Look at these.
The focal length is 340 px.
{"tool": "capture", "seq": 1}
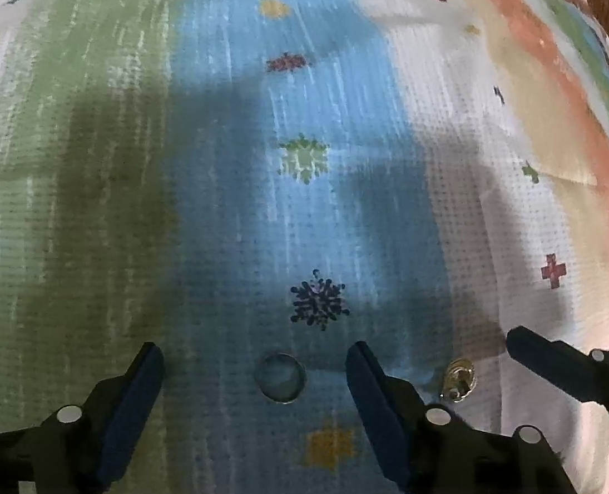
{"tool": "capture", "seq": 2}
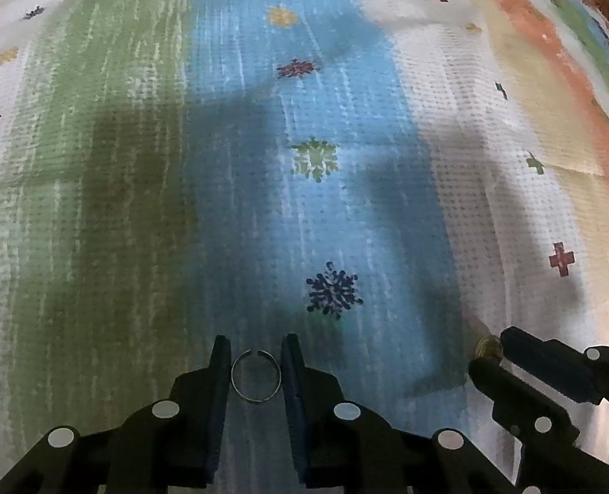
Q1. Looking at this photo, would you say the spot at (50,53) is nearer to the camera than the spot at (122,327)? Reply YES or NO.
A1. NO

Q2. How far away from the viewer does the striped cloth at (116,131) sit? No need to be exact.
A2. roughly 140 millimeters

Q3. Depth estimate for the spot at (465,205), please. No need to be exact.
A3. roughly 157 millimeters

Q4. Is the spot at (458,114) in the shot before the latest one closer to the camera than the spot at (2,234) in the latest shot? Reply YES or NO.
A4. NO

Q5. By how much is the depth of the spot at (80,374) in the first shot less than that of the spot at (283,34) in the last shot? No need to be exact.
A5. 75 millimeters

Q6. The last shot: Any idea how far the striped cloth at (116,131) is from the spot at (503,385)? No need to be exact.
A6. roughly 204 millimeters

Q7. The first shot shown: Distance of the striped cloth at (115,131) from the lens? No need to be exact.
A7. roughly 127 millimeters

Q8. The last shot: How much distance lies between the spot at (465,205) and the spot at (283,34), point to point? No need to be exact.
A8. roughly 138 millimeters

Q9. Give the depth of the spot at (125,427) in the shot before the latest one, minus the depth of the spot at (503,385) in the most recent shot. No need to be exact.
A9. -39 millimeters

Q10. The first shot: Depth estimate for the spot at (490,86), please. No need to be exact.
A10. roughly 186 millimeters

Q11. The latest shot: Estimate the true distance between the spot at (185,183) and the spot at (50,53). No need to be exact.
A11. roughly 144 millimeters

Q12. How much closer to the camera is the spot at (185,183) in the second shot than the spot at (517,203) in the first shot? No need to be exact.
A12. 27 millimeters

